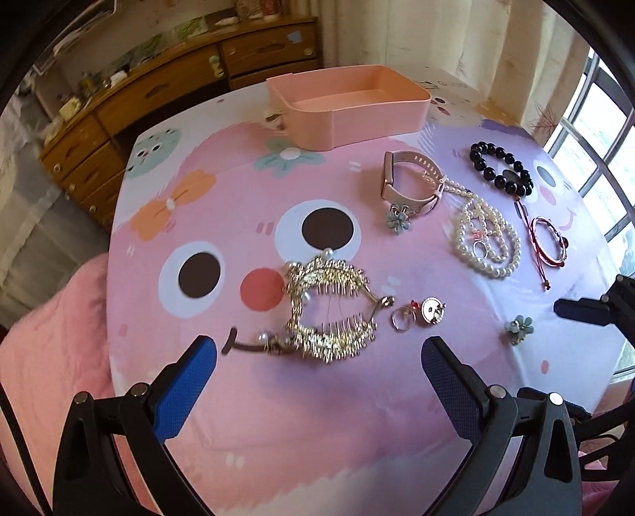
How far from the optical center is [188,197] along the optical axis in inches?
8.76

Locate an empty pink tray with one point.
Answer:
(349, 105)

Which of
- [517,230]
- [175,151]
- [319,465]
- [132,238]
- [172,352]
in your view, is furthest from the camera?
[175,151]

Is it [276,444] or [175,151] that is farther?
[175,151]

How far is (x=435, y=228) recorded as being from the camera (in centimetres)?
18.8

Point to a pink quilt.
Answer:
[44, 337]

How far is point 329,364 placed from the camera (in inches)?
5.98

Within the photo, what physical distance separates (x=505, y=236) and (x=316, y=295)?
189 millimetres

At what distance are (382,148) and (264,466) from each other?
305 millimetres

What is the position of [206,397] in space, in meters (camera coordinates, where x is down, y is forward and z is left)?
(0.092, 0.146, 0.079)

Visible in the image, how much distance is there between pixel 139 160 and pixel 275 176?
9.69 inches

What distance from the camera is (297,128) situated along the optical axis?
21.6cm

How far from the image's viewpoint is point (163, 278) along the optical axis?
186 mm

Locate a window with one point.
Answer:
(595, 167)

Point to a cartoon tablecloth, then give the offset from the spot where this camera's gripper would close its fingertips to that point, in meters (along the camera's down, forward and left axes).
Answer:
[246,397], offset (0.052, 0.015, 0.047)

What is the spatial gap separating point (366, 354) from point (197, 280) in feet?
0.468

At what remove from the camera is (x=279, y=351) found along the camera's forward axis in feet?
0.517

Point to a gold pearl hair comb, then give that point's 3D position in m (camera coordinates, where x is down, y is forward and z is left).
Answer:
[330,306], at (0.026, 0.168, -0.010)

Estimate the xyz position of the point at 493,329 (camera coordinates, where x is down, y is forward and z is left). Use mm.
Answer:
(47, 150, -138)

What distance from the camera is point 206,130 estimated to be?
0.277m

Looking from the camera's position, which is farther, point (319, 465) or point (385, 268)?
point (385, 268)

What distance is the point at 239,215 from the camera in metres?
0.206
